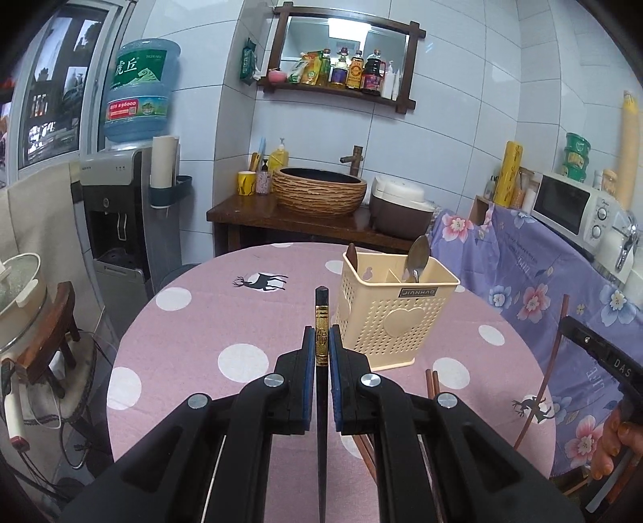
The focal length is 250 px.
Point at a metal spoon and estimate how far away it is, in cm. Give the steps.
Position in the image: (420, 249)
Endpoints: (410, 274), (426, 237)
Size in the image = sqrt((426 - 410)^2 + (274 - 237)^2) = 40 px
Real size ≈ 5.3 cm
Distance = focal length * real size / size in the image = 250 * 5.3 / 40 = 33.1 cm
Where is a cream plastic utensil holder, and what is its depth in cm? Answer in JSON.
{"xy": [387, 316], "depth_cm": 27.1}
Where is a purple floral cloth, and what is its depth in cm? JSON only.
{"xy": [510, 260], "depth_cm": 85.9}
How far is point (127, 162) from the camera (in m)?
0.507
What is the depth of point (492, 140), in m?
1.012
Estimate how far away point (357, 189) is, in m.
0.864
